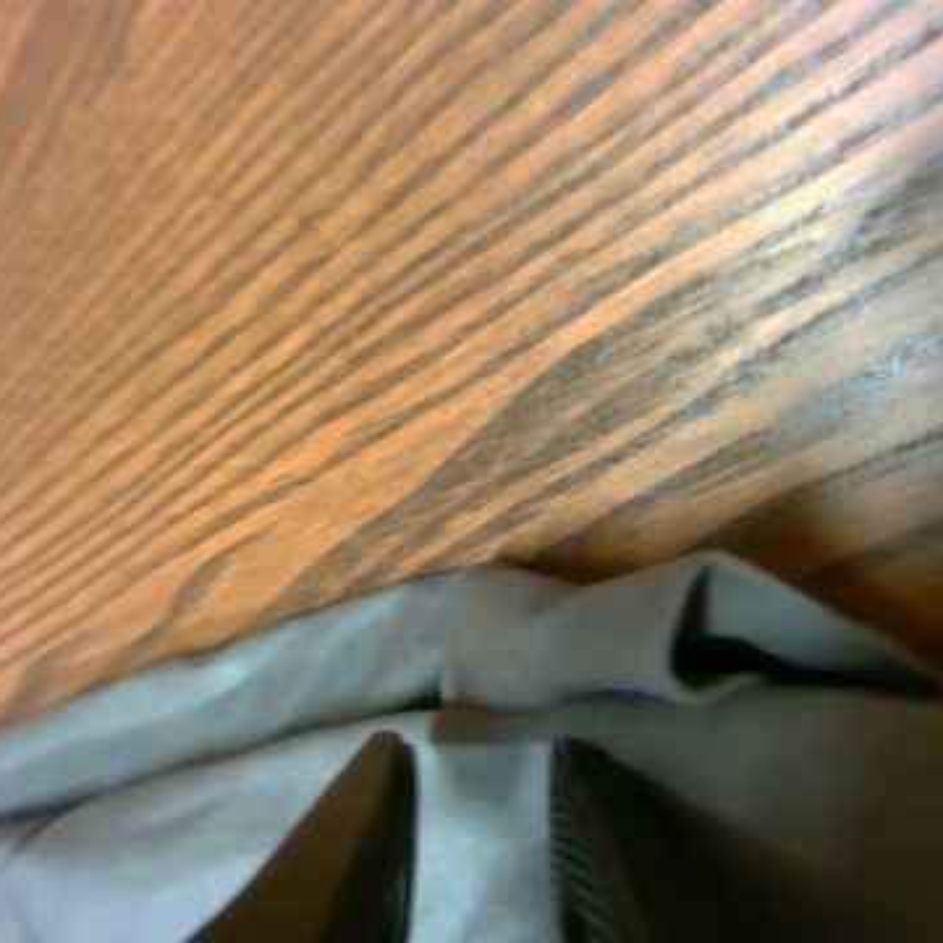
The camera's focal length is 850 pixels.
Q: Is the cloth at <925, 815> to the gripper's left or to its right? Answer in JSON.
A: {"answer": "right"}
